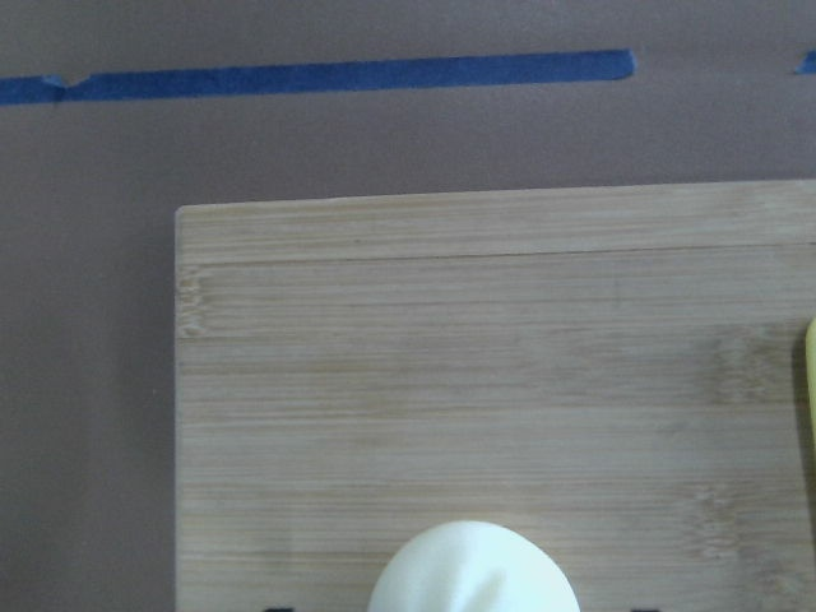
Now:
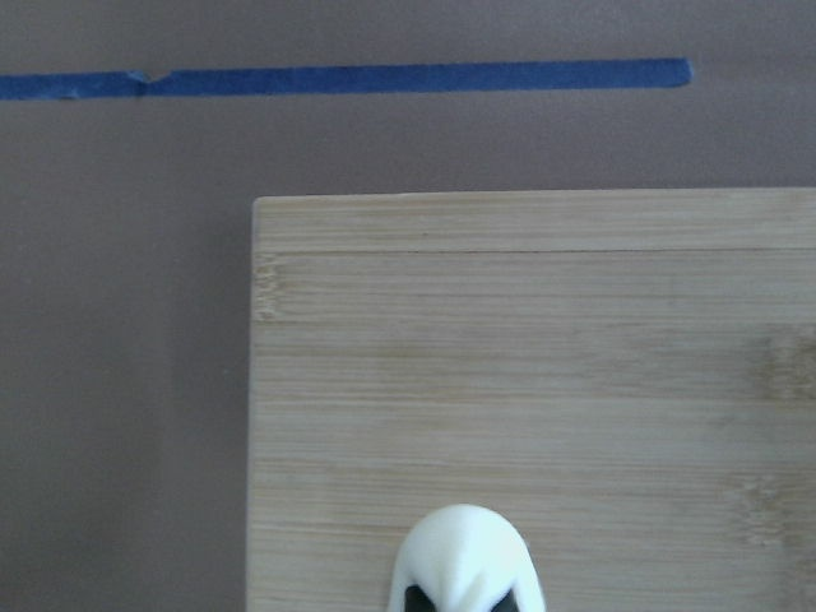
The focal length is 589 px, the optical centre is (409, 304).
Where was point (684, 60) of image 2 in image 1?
[626, 51]
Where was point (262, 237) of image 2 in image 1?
[185, 249]
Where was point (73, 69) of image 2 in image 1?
out of view
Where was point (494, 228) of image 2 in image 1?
[429, 233]
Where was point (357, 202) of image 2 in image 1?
[285, 208]
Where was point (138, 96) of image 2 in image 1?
[56, 102]
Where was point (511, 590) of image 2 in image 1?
out of view
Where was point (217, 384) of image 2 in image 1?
[146, 405]
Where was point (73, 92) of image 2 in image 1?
out of view
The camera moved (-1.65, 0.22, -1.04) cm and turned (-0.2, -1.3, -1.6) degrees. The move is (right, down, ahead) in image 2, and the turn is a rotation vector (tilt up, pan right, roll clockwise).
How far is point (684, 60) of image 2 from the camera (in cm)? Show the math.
Match in image 1: (626, 51)
Lens distortion: small
Without the rotation = (626, 51) rotated by (0.2, 1.3, 1.6) degrees = (649, 53)
Disparity in x = 649 − 684 = -35 px
Pixels from centre = 649 − 409 = 240 px
Depth = (focal length × move right − pixels from centre × move ahead) / disparity = (589 × (-1.65) − 240 × (-1.04)) / (-35) = (-971.85 − (-249.6)) / (-35) = -722.25 / (-35) = 20.6 cm
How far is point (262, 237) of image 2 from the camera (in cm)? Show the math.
Match in image 1: (185, 249)
Lens distortion: small
Without the rotation = (185, 249) rotated by (0.2, 1.3, 1.6) degrees = (202, 241)
Disparity in x = 202 − 262 = -60 px
Pixels from centre = 202 − 409 = -207 px
Depth = (focal length × move right − pixels from centre × move ahead) / disparity = (589 × (-1.65) − (-207) × (-1.04)) / (-60) = (-971.85 − 215.28) / (-60) = -1187.13 / (-60) = 19.8 cm
